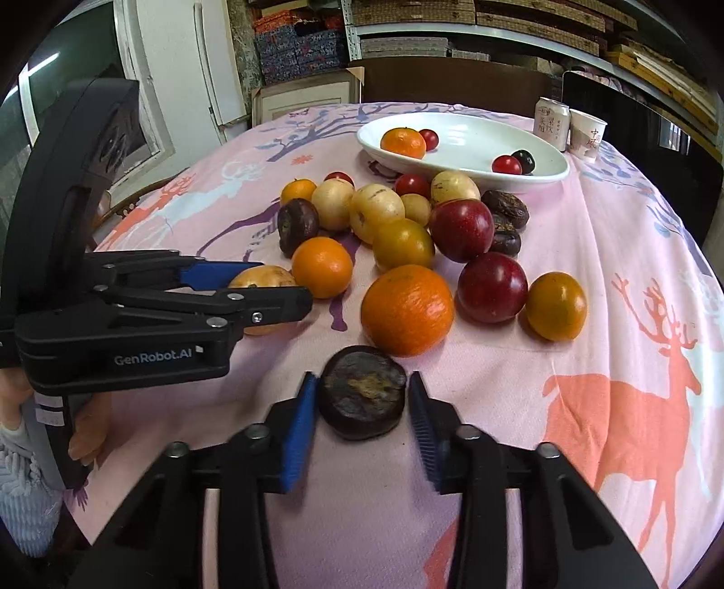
With the gripper opened to 50 mm, will the dark wrinkled fruit @ (360, 391) fit between the fingers? yes
what depth is the drink can @ (551, 113) at
[millimetres] Use a full sentence. The estimated depth of the drink can @ (551, 113) from the camera is 286 mm.
To grasp the orange fruit @ (408, 307), what opening width is needed? [millimetres] Use a full sentence. The real width of the orange fruit @ (408, 307) is roughly 44 mm.
What distance is the dark wrinkled fruit @ (360, 391) from the camera at? [millimetres] Use a full sentence. Relative to the camera, the dark wrinkled fruit @ (360, 391) sits at a depth of 110 mm.
